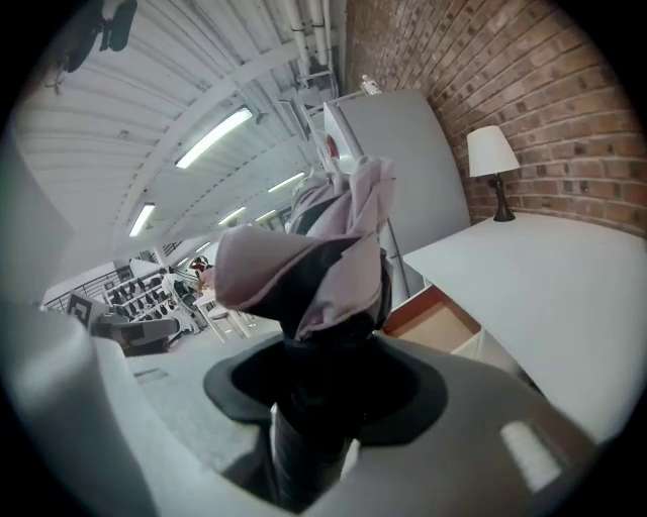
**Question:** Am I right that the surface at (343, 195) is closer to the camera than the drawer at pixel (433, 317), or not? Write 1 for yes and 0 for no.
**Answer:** 1

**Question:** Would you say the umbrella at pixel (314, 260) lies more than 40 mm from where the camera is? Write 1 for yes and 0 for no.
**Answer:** 1

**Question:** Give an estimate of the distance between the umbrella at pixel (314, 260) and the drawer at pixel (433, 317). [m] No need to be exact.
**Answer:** 0.65 m

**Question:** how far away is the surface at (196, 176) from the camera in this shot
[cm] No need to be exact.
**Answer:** 219 cm

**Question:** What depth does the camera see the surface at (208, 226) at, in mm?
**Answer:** 3979 mm

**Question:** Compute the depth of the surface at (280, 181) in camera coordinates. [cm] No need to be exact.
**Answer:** 415 cm

